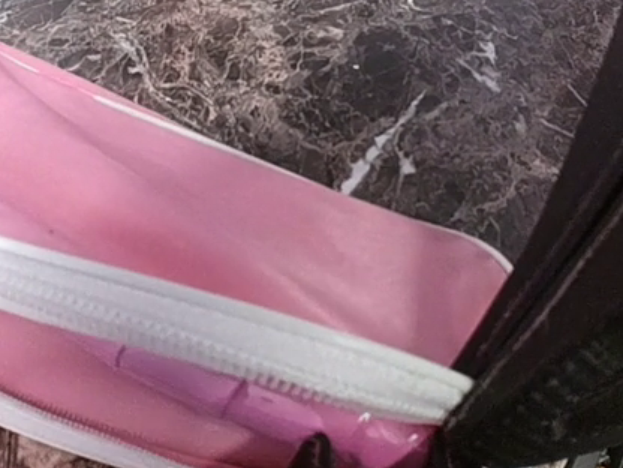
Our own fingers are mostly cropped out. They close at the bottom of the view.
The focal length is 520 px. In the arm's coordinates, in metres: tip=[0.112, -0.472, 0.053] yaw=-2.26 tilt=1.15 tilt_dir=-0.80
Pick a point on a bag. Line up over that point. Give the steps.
Bag: at (155, 303)
Spot straight below the gripper: (382, 454)
Error right in the image ≈ -0.042 m
Error up in the image ≈ 0.011 m
Image right, in the arm's axes = (cos(yaw), sin(yaw)) = (cos(-2.26), sin(-2.26)) = (-0.636, -0.772)
Image up, in the arm's axes = (-sin(yaw), cos(yaw)) = (0.772, -0.636)
Move = error right × image right + error up × image up = -0.042 × (-0.636, -0.772) + 0.011 × (0.772, -0.636) = (0.035, 0.025) m
Goal = tip + move = (0.112, -0.472) + (0.035, 0.025) = (0.147, -0.447) m
Distance to move = √(0.035² + 0.025²) = 0.043 m
Already lined up (within 0.02 m)? 0.043 ≥ 0.02, so no
